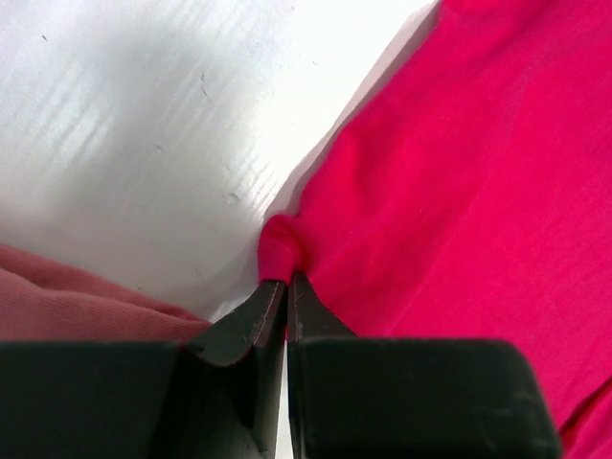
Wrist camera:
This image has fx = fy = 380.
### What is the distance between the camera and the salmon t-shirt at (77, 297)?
10.7 centimeters

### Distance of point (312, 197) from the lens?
13.9 centimeters

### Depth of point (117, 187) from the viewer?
11.8 centimeters

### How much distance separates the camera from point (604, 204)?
20.2 centimeters

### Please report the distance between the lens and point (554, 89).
16.6 centimeters

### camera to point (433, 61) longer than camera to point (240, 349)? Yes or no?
yes

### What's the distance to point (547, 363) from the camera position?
23.0 centimeters

